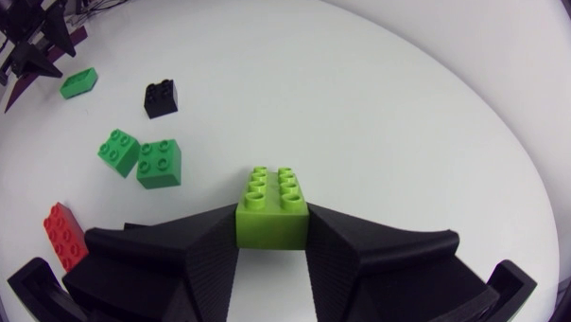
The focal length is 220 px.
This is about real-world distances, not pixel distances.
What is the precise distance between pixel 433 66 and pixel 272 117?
1.170 ft

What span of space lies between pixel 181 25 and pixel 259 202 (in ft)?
1.257

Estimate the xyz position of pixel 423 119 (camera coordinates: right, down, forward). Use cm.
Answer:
(17.1, -4.9, 22.4)

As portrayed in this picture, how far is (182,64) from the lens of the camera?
0.761 feet

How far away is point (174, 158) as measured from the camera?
14.5cm

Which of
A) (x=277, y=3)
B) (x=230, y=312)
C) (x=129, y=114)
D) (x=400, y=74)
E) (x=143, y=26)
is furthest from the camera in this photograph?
(x=277, y=3)

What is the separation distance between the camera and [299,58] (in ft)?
0.844

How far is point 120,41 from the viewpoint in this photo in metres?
0.277

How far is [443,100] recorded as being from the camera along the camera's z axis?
0.258 m

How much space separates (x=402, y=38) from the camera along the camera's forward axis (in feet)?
1.200

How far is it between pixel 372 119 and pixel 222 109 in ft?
0.499

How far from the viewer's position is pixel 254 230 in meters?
0.092

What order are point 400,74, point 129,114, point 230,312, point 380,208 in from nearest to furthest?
point 230,312 → point 380,208 → point 129,114 → point 400,74

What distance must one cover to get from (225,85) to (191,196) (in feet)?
0.415

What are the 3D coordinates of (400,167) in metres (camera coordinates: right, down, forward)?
(0.108, 0.007, 0.182)

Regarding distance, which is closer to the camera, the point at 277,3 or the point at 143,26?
the point at 143,26

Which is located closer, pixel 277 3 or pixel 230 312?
pixel 230 312

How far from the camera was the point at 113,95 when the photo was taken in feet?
0.646

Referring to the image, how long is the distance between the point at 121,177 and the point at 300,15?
0.400 metres

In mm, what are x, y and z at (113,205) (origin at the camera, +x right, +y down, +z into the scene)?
(-140, 39, 133)

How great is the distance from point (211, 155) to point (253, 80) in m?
0.103

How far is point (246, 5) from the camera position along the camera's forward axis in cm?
36.8

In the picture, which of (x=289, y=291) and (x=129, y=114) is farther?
(x=129, y=114)
